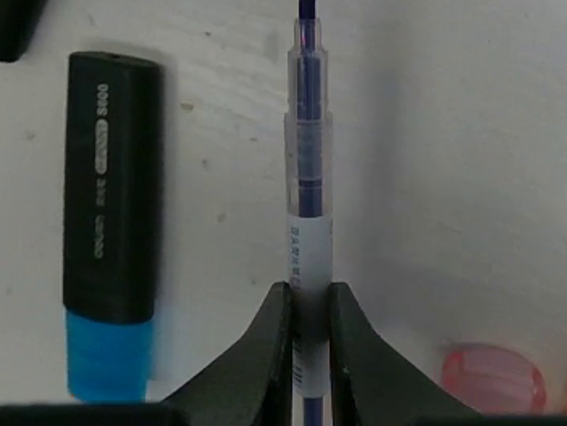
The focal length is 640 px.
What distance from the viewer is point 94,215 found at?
17.1 centimetres

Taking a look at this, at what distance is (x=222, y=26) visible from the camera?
0.517ft

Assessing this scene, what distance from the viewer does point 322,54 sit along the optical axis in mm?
126

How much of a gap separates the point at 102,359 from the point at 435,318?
96mm

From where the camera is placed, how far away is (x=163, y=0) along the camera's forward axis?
159 millimetres

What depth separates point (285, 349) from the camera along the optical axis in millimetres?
107

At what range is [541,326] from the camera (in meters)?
0.163

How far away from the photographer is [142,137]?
16.5 centimetres

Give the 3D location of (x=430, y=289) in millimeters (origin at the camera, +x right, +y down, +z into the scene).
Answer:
(39, 20, 167)

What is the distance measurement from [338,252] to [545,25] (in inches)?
2.99

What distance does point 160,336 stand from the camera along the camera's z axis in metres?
0.199

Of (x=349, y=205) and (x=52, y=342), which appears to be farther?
(x=52, y=342)

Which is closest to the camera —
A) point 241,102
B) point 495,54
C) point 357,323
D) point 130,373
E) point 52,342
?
point 357,323

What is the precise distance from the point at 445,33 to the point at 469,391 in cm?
9.1

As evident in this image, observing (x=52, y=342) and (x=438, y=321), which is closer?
(x=438, y=321)

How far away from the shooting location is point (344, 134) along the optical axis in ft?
0.521

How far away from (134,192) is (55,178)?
0.111 ft

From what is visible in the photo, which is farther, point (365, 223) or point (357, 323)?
point (365, 223)

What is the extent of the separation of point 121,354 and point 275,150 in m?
0.076

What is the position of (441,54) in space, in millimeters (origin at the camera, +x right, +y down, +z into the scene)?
(37, -37, 145)

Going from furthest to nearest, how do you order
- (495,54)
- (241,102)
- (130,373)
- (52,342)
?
(52,342) → (130,373) → (241,102) → (495,54)

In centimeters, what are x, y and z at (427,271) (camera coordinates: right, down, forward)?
(3.8, 1.6, 16.6)

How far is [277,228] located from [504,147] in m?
0.063
